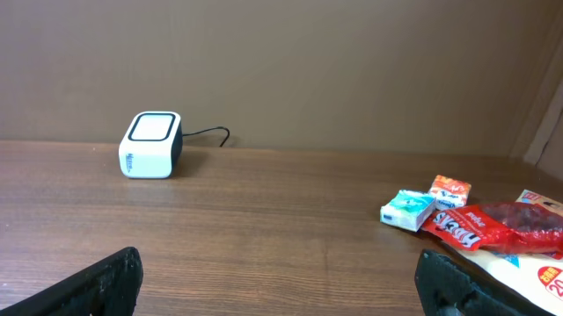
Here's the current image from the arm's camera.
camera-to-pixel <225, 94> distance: 601 millimetres.
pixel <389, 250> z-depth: 362 millimetres.
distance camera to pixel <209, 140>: 645 millimetres.
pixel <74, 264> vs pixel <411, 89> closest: Pixel <74, 264>.
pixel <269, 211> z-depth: 429 millimetres.
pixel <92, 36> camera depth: 559 millimetres.
